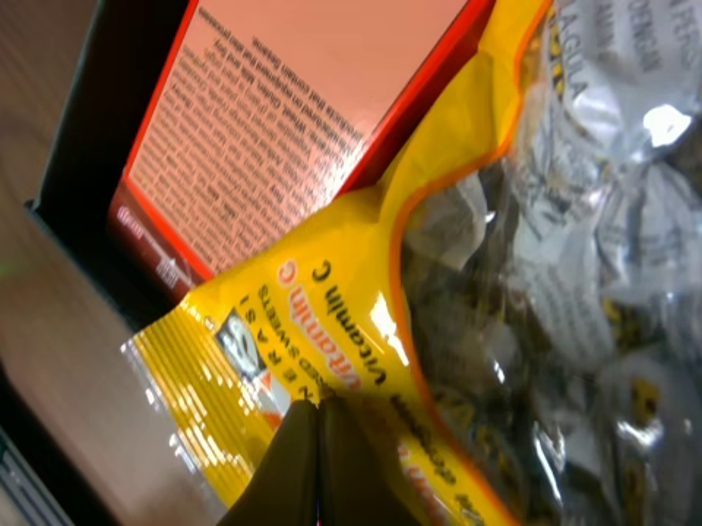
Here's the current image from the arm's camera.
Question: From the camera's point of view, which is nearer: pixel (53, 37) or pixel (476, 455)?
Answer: pixel (476, 455)

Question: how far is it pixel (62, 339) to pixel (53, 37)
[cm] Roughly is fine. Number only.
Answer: 17

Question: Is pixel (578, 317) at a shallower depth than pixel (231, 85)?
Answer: Yep.

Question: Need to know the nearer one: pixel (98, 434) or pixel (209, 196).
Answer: pixel (209, 196)

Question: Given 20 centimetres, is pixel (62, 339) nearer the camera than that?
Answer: Nope.

